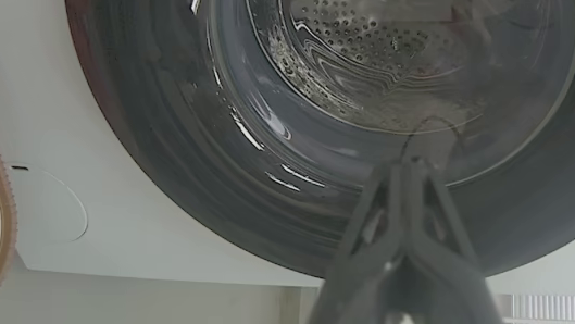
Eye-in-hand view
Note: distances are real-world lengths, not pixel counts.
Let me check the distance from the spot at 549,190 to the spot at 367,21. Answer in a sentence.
Taking depth into account, the spot at 549,190 and the spot at 367,21 are 225 millimetres apart.

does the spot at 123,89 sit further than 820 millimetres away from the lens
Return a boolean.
false

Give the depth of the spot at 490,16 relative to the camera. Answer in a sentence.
The range from the camera to the spot at 490,16 is 427 millimetres.

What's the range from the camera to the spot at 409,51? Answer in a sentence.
The spot at 409,51 is at a depth of 478 millimetres.

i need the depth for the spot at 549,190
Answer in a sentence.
Along the camera's viewing axis, the spot at 549,190 is 448 millimetres out.

